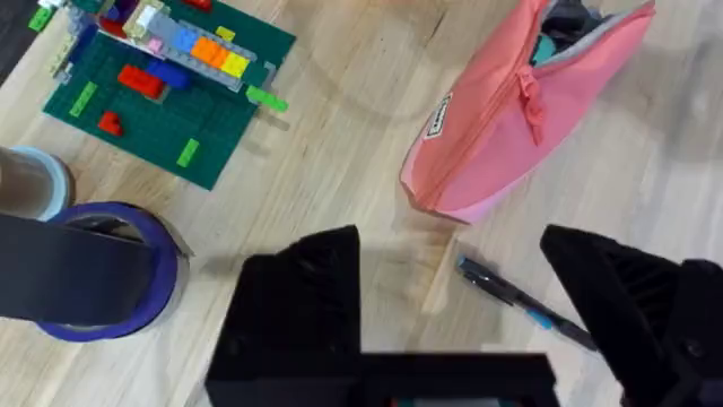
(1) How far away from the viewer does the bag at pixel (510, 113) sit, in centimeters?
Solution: 28.6 centimeters
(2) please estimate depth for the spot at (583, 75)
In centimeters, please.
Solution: 30.3 centimeters
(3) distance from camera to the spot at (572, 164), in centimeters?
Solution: 37.1 centimeters
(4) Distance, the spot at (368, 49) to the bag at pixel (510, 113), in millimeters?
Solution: 158 millimeters
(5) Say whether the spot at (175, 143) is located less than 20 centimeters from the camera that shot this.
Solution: No
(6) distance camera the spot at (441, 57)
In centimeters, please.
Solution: 38.3 centimeters
